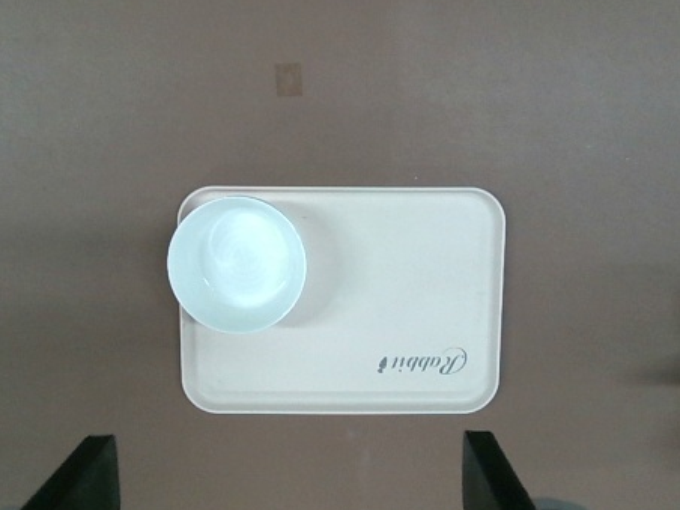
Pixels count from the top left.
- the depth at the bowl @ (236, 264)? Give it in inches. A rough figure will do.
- 21 inches
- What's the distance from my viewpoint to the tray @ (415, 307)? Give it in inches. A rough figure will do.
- 22 inches
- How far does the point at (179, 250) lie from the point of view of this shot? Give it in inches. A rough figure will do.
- 20 inches
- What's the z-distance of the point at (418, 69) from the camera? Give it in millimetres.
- 529 millimetres
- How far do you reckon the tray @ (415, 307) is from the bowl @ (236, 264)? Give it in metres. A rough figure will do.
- 0.18 metres
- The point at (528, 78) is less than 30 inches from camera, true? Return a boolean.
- true
